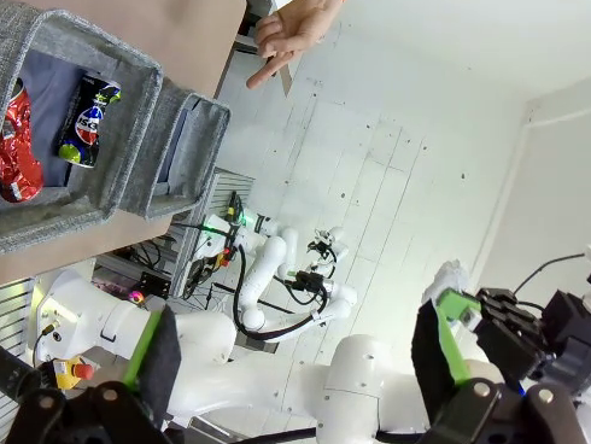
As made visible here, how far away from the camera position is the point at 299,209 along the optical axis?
374.2 centimetres

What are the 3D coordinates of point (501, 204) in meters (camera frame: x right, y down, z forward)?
(1.795, -0.137, 3.542)

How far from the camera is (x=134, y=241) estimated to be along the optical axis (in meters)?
0.85

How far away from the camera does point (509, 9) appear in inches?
82.46

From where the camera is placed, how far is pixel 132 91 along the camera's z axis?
537 mm

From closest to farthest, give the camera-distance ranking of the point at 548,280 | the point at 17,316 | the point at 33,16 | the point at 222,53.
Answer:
1. the point at 33,16
2. the point at 17,316
3. the point at 222,53
4. the point at 548,280

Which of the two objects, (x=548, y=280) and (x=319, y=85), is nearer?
(x=548, y=280)

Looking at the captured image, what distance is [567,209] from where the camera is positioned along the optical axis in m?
2.44

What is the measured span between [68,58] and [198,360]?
566 mm

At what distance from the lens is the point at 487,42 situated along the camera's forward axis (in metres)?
2.69

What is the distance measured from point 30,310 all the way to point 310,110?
3.17 m

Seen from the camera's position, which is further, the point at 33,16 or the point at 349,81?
the point at 349,81

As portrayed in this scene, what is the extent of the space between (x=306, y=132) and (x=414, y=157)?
941 mm

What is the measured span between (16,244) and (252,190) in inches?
134.16

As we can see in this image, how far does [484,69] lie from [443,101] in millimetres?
472

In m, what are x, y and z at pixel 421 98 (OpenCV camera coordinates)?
(1.088, -1.046, 3.552)

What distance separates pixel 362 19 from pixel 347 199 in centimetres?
149.8

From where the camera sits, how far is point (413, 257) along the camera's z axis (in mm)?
3702

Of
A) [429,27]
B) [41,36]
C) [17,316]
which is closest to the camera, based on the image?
[41,36]

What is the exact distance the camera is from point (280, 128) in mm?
3684

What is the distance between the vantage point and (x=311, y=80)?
361.7cm

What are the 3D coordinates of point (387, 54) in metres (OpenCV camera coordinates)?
(0.808, -1.427, 3.537)
